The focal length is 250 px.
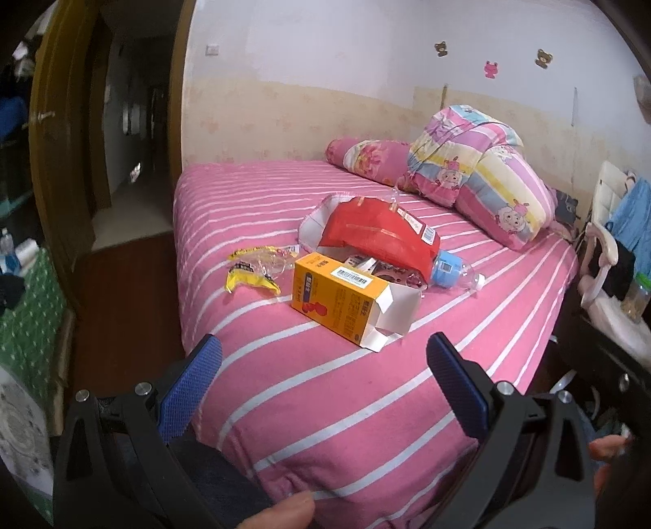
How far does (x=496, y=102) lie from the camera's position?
1.340 meters

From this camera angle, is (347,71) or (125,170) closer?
(347,71)

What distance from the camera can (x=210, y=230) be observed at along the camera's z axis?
1.740ft

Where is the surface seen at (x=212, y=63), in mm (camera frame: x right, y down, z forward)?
(-704, -1282, 1091)

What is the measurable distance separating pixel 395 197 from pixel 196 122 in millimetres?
1323

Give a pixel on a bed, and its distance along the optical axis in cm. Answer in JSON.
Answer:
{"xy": [326, 407], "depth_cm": 22.5}

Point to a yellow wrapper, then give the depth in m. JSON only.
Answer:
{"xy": [252, 275], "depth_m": 0.365}

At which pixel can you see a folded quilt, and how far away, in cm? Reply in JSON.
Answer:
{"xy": [480, 171], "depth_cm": 69.6}

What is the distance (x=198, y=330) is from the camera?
36.9 centimetres

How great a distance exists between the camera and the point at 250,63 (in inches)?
48.06

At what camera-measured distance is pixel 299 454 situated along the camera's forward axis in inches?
7.64

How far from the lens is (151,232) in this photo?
158.6 cm

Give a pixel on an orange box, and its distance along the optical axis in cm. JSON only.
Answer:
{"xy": [346, 301], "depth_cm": 28.1}

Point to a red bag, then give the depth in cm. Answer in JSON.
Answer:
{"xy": [376, 234], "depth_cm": 36.4}

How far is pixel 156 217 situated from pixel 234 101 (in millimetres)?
1189

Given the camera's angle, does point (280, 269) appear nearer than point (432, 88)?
Yes

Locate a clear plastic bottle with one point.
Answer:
(454,273)

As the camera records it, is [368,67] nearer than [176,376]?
No

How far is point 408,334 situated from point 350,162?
111.1 centimetres

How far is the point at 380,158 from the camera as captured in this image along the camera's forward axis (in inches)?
42.92

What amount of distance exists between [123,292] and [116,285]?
100 mm

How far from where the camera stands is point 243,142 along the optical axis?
1524 millimetres

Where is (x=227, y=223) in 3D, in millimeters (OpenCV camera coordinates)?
(-225, -95, 554)
